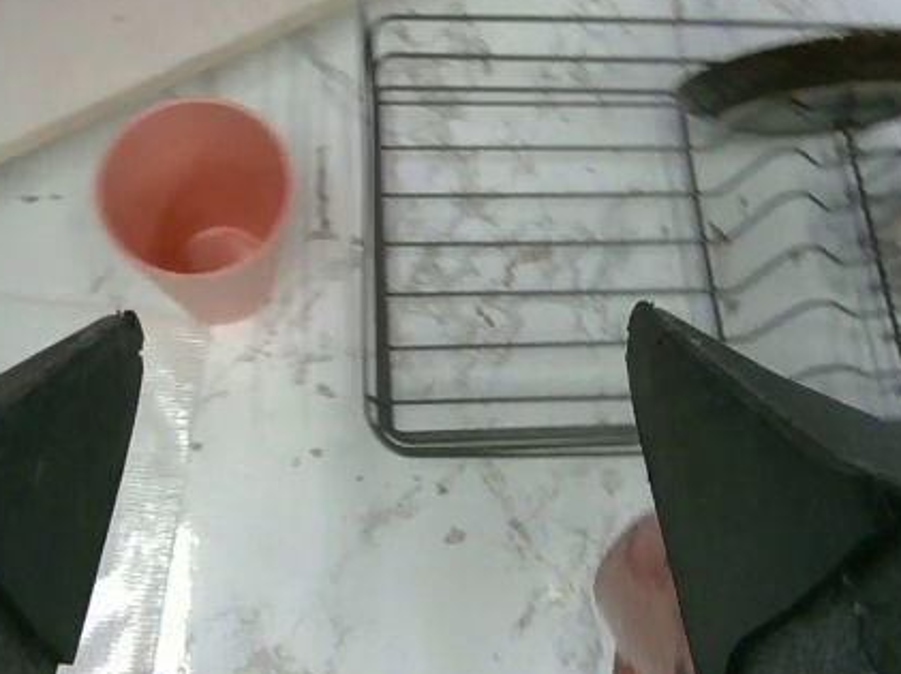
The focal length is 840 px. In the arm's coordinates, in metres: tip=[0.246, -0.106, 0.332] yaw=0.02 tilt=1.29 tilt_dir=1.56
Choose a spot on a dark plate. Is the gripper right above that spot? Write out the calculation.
Dark plate: pixel (833, 78)
Going straight down, the gripper lands at: (326, 502)
Offset right in the image: about 0.244 m
Offset up in the image: about 0.191 m
Image right, in the arm's axes = (cos(yaw), sin(yaw)) = (cos(0.02), sin(0.02)) = (1.000, 0.020)
Image up, in the arm's axes = (-sin(yaw), cos(yaw)) = (-0.020, 1.000)
Move = offset right * image right + offset up * image up = 0.244 * (1.000, 0.020) + 0.191 * (-0.020, 1.000) = (0.240, 0.196) m
Target = tip + move = (0.246, -0.106) + (0.240, 0.196) = (0.486, 0.090) m
Length of the move = sqrt(0.240^2 + 0.196^2) = 0.310 m
Lined up (within 0.02 m)? 0.310 >= 0.02, so no
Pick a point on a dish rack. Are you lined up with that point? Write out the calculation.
Dish rack: pixel (375, 206)
Going straight down, the gripper lands at: (326, 502)
Offset right in the image: about 0.024 m
Offset up in the image: about 0.169 m
Image right, in the arm's axes = (cos(yaw), sin(yaw)) = (cos(0.02), sin(0.02)) = (1.000, 0.020)
Image up, in the arm's axes = (-sin(yaw), cos(yaw)) = (-0.020, 1.000)
Move = offset right * image right + offset up * image up = 0.024 * (1.000, 0.020) + 0.169 * (-0.020, 1.000) = (0.021, 0.169) m
Target = tip + move = (0.246, -0.106) + (0.021, 0.169) = (0.267, 0.063) m
Length of the move = sqrt(0.021^2 + 0.169^2) = 0.170 m
Lined up (within 0.02 m)? 0.170 >= 0.02, so no
